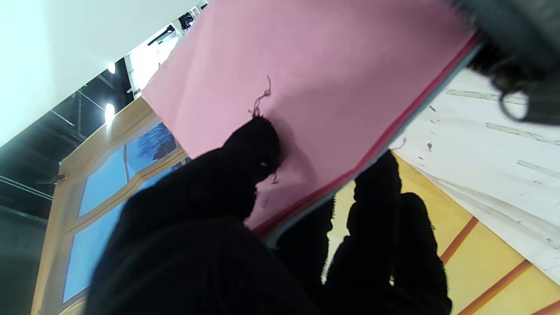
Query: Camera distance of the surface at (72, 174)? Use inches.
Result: 38
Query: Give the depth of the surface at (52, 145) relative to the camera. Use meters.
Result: 2.59
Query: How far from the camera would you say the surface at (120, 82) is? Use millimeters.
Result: 4349
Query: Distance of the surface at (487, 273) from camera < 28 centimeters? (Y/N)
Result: N.
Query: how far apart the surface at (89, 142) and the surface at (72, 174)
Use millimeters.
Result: 169
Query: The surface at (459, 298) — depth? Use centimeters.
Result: 38
